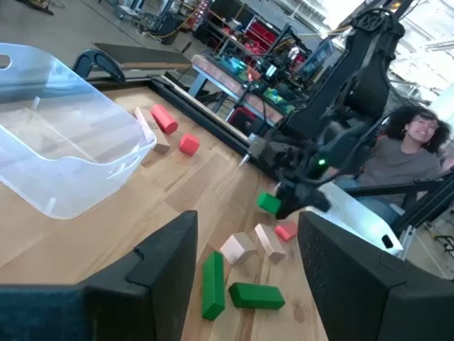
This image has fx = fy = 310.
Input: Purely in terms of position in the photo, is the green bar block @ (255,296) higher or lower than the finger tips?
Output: lower
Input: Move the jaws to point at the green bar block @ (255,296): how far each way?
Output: 0.025m right / 0.204m down
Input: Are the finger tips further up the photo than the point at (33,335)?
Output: yes
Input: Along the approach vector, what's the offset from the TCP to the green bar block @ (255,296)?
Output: approx. 0.193m
